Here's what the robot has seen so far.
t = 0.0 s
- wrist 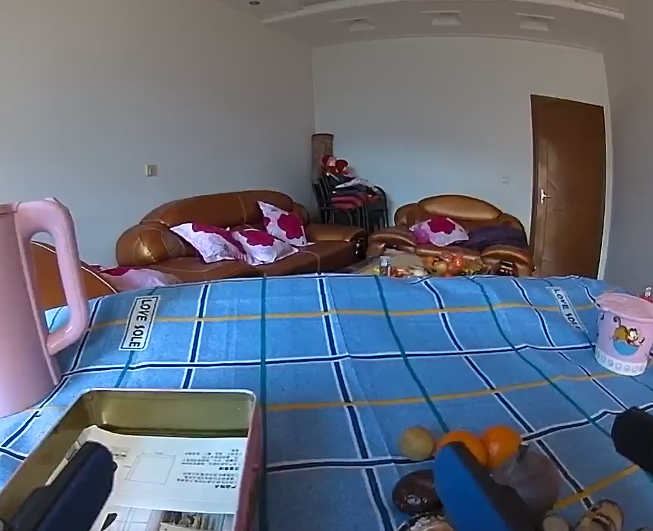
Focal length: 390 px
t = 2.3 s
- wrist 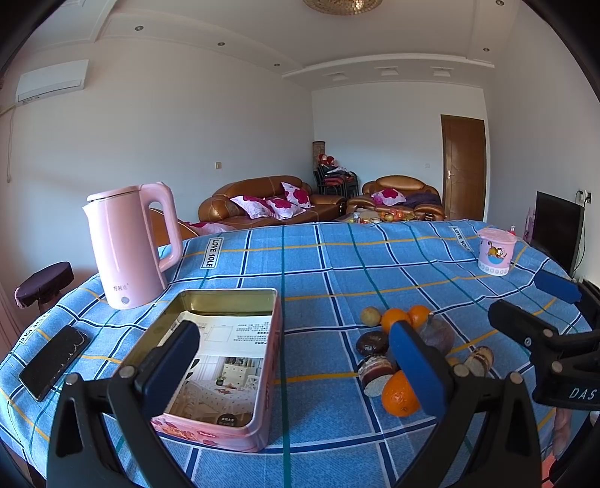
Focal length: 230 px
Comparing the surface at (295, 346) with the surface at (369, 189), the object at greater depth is the surface at (369, 189).
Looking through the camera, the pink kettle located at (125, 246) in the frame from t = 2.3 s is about thirty-two centimetres away.
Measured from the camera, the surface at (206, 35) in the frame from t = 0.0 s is two hundred ninety-eight centimetres away.
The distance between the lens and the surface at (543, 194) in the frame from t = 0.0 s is three hundred seventy-six centimetres.
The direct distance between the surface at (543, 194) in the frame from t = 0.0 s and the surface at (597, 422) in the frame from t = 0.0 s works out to four hundred twenty centimetres.
